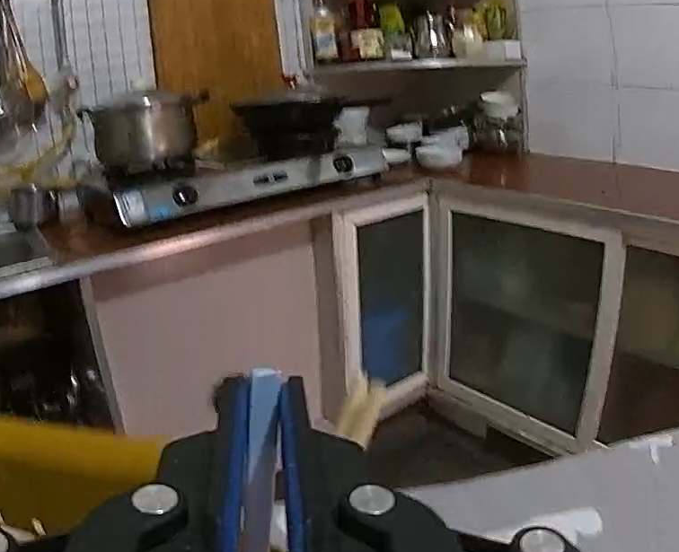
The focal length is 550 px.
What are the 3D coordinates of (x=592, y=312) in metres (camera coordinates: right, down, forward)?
(0.579, 0.088, 1.169)

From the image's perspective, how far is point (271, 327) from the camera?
130.1 cm

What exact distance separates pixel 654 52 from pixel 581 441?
3.595 ft

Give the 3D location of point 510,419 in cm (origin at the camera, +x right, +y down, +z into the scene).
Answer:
(47.5, 39.1, 143.5)

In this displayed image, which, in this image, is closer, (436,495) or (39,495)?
(39,495)

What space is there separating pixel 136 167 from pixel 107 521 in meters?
1.19

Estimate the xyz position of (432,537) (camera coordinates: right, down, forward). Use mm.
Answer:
(14, 37, 73)

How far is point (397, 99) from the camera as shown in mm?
1958

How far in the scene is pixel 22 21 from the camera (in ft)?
3.89

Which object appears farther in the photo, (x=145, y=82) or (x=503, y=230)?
(x=145, y=82)

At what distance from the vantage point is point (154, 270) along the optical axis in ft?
3.49

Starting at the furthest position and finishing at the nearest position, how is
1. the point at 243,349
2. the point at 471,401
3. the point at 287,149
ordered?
1. the point at 471,401
2. the point at 287,149
3. the point at 243,349

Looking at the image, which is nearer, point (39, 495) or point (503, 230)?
point (39, 495)

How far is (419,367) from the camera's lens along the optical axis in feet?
5.30

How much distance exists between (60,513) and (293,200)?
43.27 inches

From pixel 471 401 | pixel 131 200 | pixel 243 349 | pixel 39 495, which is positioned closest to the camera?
pixel 39 495

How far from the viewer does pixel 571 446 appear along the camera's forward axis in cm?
128.4

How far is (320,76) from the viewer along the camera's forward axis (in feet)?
5.94

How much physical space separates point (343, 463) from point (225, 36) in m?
1.69

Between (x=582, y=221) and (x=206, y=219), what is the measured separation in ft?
2.64

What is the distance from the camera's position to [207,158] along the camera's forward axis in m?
1.35

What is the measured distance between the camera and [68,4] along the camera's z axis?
1256 mm

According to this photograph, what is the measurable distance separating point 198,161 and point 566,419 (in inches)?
44.59
